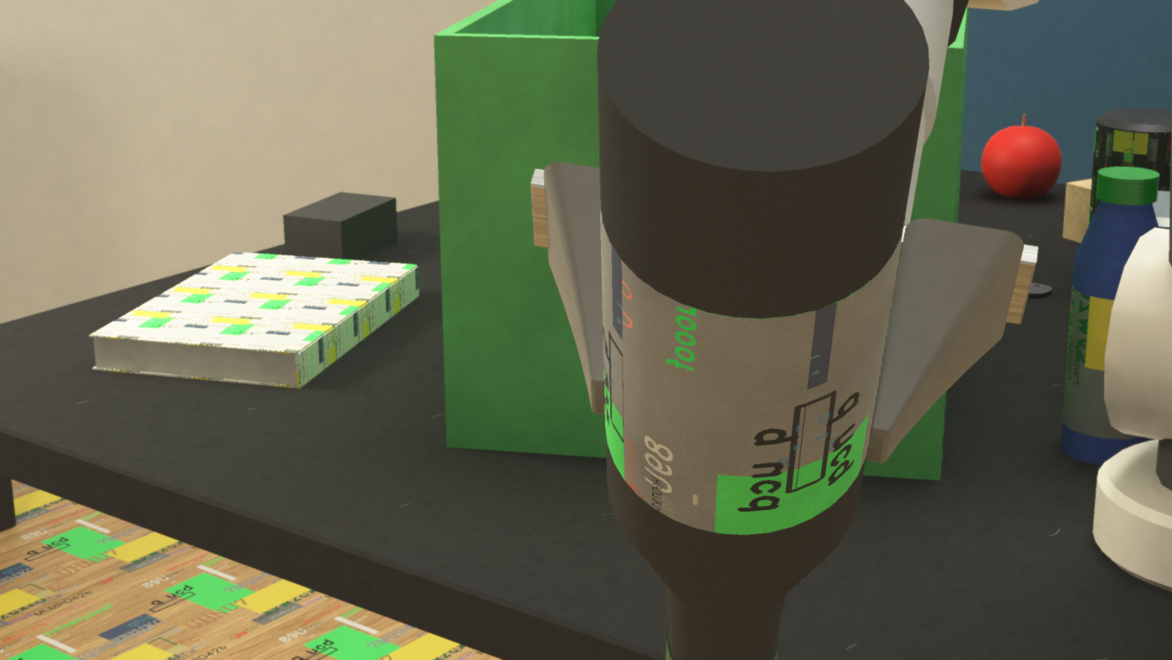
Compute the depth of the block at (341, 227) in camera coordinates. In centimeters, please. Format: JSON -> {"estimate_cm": 135.0}
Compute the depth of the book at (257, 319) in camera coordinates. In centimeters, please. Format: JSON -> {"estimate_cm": 116.5}
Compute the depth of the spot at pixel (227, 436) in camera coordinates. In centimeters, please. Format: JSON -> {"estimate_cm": 103.3}
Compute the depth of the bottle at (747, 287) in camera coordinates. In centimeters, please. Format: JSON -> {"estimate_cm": 35.0}
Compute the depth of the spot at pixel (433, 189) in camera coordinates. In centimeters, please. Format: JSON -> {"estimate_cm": 424.3}
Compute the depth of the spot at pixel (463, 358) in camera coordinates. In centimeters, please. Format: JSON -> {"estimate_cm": 99.8}
